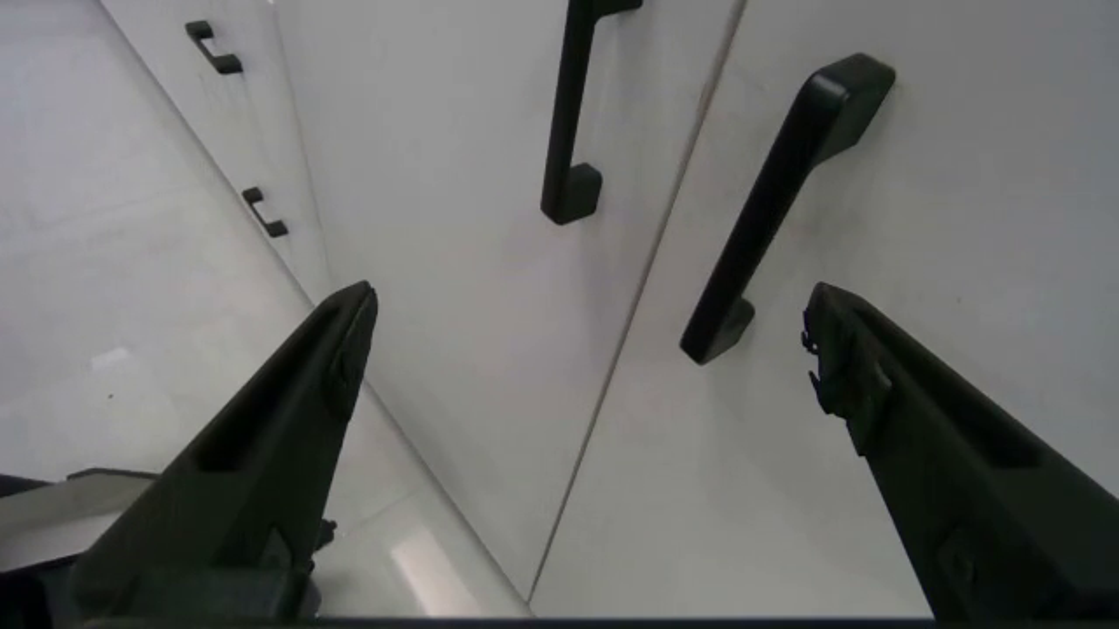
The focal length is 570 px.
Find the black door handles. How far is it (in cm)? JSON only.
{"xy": [778, 210], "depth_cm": 12.1}
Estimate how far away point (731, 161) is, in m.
0.157
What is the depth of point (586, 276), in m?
0.243
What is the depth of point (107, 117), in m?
1.170
